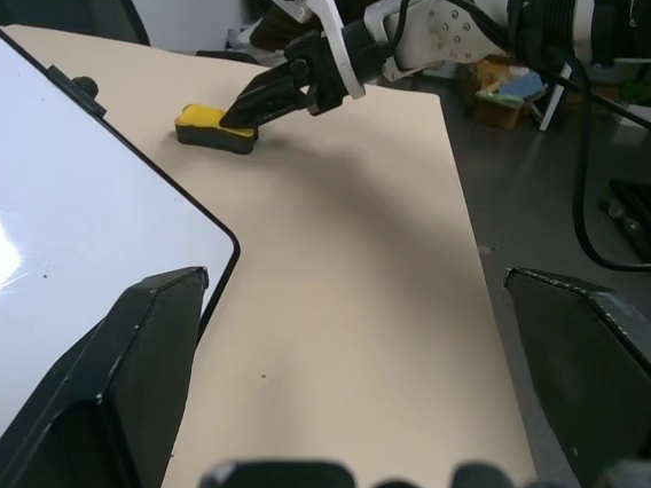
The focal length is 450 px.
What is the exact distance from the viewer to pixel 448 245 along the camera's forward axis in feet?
1.115

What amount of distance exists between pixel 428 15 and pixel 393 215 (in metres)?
0.146

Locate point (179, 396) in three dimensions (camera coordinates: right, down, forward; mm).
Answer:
(-27, 29, 84)

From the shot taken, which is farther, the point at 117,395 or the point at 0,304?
the point at 0,304

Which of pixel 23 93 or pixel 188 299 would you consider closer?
pixel 188 299

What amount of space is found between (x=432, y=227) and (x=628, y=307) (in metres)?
0.287

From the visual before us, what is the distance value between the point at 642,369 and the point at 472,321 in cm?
22.3

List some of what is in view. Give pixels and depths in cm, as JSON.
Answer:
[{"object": "eraser", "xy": [216, 127], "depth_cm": 39.7}]

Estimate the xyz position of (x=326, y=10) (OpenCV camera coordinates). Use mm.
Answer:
(0, -170, 327)

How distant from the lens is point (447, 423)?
0.218m

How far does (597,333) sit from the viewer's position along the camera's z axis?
7.1 cm

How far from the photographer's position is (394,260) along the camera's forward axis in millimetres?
314

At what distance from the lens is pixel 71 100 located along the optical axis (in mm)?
231

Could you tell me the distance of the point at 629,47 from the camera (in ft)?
0.823

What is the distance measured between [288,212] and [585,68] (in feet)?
0.697

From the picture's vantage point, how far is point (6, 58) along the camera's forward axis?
0.211 m

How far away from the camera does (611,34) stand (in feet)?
0.813
